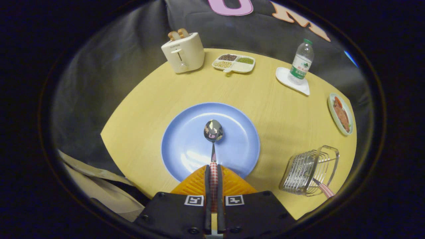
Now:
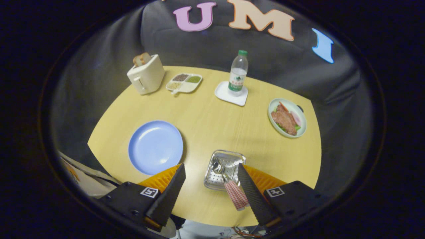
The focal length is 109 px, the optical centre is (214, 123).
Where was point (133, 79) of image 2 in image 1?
[170, 52]
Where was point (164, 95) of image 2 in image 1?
[211, 74]
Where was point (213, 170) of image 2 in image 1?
[295, 172]
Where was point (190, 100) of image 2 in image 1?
[248, 82]
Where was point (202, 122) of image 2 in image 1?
[272, 110]
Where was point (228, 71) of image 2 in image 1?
[276, 58]
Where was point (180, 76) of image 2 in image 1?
[227, 56]
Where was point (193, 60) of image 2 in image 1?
[235, 44]
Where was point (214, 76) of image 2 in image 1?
[266, 61]
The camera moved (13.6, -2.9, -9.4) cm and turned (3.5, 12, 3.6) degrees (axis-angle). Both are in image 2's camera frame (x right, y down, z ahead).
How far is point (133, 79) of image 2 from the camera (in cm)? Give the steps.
Same point in image 1: (170, 52)
Lens distortion: too large to triangulate
Estimated depth ≈ 35.7 cm
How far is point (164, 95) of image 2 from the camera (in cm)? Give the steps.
Same point in image 1: (211, 74)
Lens distortion: too large to triangulate
Estimated depth ≈ 45.9 cm
